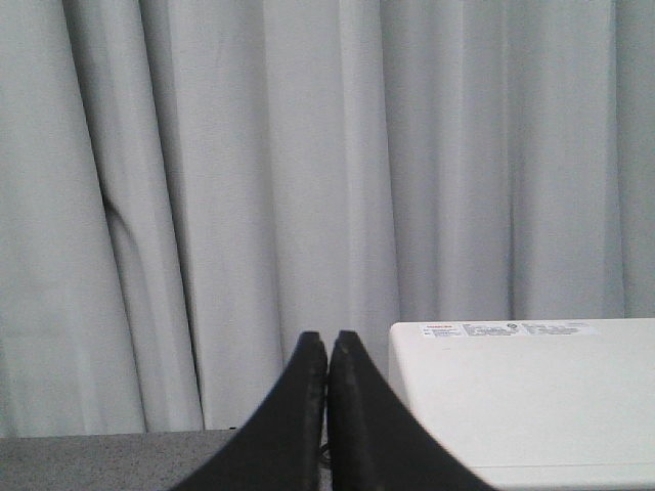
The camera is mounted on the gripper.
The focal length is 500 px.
How far is the spot at pixel column 499, row 422 to the spot at pixel column 88, row 163, in inches? -> 19.5 inches
Which has the larger depth value, the spot at pixel column 624, row 118 or the spot at pixel column 499, row 422? -> the spot at pixel column 624, row 118
What's the distance from my viewpoint to the spot at pixel column 521, row 280, in inches? -> 25.2 inches
what's the real distance the spot at pixel column 90, row 50 to the spot at pixel column 122, row 165
Measure in inches. -> 5.1 inches
Could you check if the spot at pixel column 505, row 132 is closer to the camera than 20 inches? (yes/no) -> no
